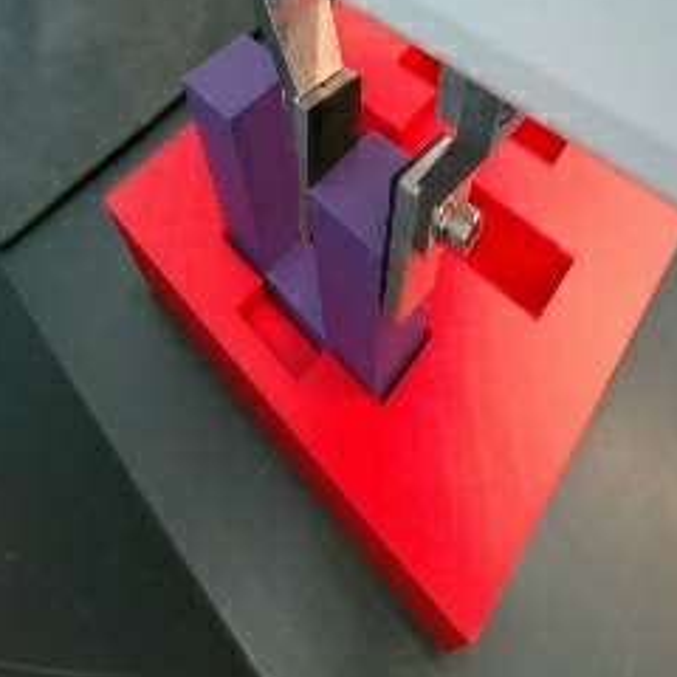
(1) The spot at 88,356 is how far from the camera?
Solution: Maybe 256 millimeters.
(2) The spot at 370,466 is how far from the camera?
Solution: Maybe 168 millimeters.
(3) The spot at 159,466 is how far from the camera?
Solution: Maybe 227 millimeters.
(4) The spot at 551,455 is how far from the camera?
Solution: Maybe 166 millimeters.
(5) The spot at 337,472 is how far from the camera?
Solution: Maybe 168 millimeters.
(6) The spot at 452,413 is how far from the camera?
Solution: Maybe 175 millimeters.
